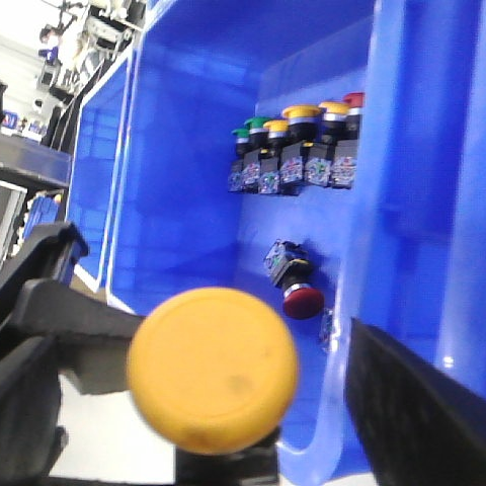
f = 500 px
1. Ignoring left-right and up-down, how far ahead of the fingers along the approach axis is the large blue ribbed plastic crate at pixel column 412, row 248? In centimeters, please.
8.9 cm
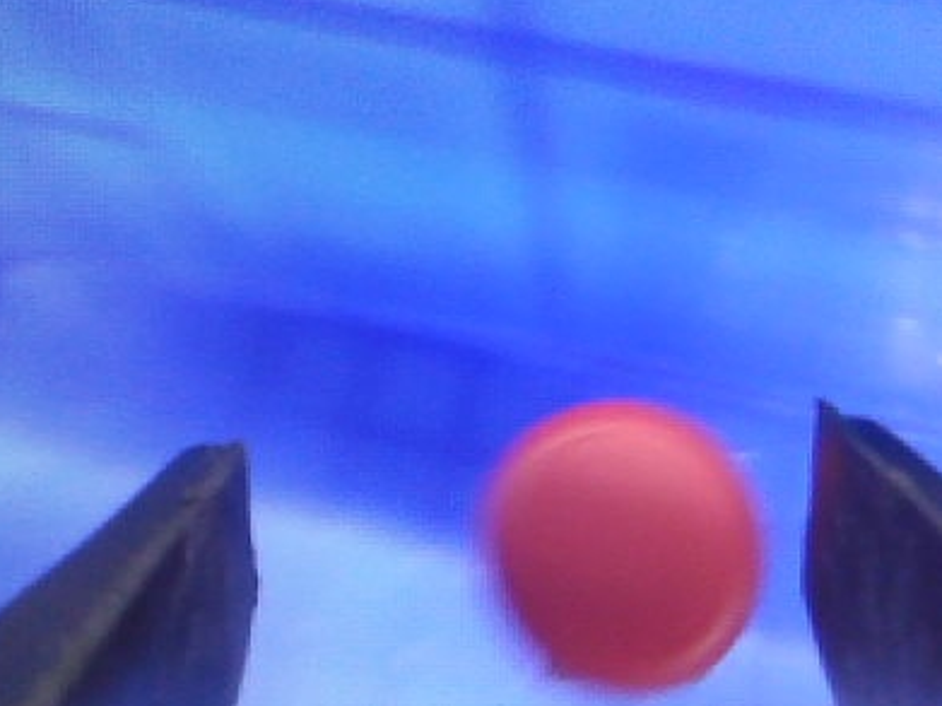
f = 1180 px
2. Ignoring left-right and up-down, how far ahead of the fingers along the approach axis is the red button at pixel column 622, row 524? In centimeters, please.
4.9 cm
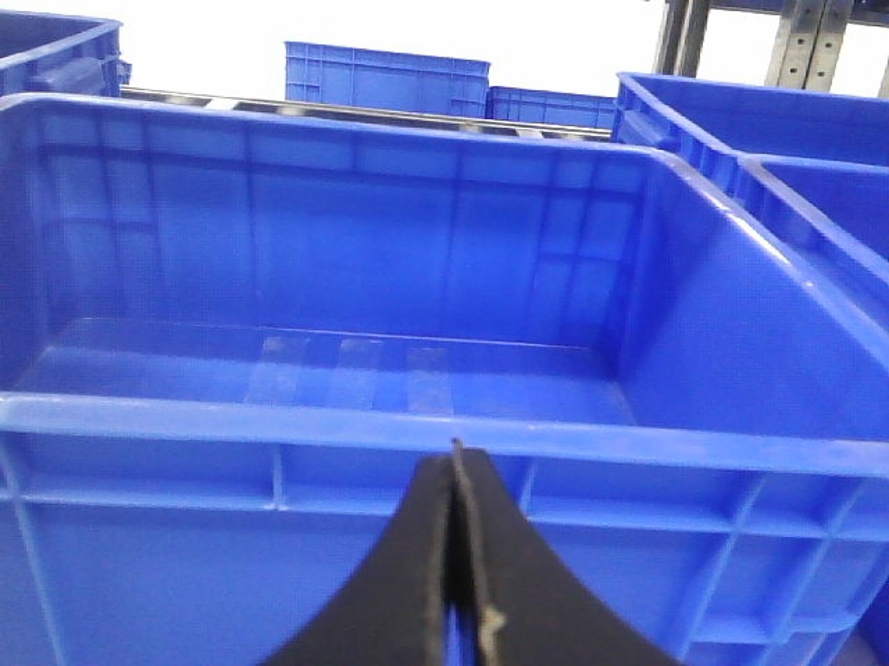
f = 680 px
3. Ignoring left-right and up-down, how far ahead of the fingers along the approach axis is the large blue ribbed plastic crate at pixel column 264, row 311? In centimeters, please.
37.8 cm
